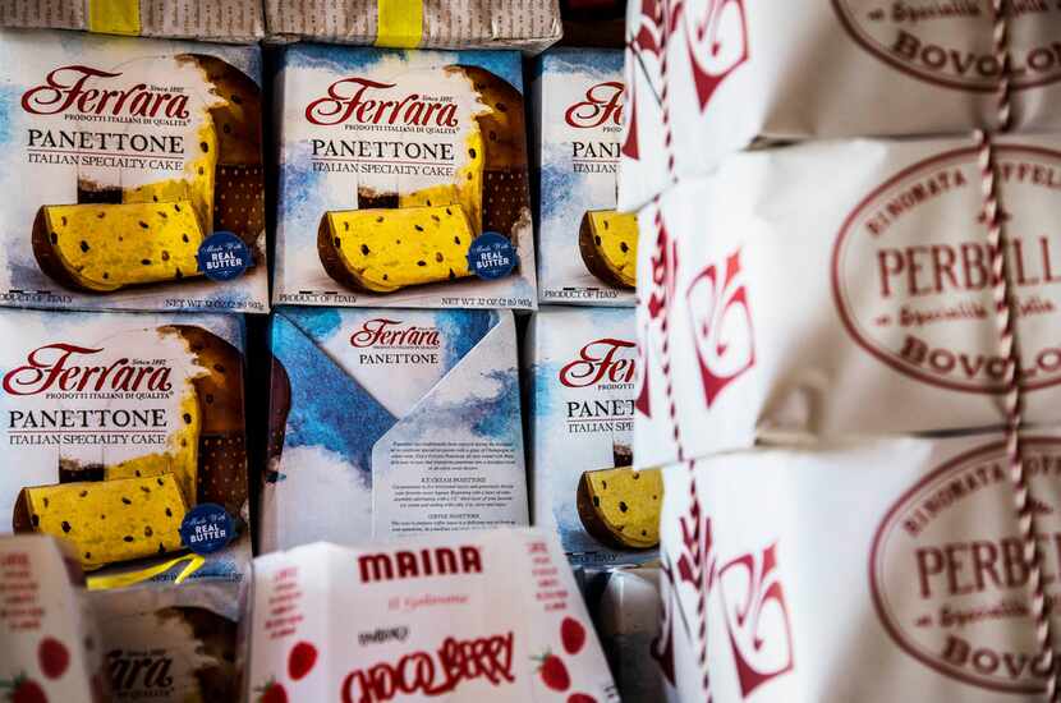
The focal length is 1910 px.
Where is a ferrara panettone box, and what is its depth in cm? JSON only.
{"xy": [390, 426], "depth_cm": 137.8}
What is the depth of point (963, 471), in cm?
93.8
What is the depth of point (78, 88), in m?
1.350
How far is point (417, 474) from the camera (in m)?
1.372
